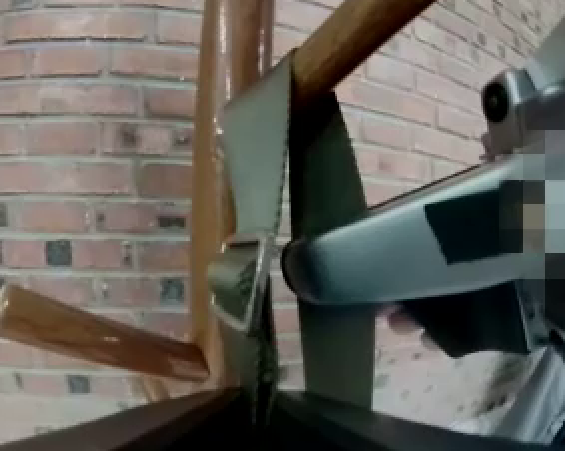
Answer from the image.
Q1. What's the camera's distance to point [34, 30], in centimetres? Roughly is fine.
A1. It's roughly 32 centimetres from the lens.

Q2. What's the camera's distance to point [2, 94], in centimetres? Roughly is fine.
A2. It's roughly 32 centimetres from the lens.

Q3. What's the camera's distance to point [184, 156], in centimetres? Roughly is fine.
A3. It's roughly 43 centimetres from the lens.

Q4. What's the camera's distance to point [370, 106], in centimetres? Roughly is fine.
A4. It's roughly 52 centimetres from the lens.

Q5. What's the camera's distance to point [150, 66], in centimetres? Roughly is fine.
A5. It's roughly 40 centimetres from the lens.

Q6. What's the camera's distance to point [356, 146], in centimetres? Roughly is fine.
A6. It's roughly 52 centimetres from the lens.

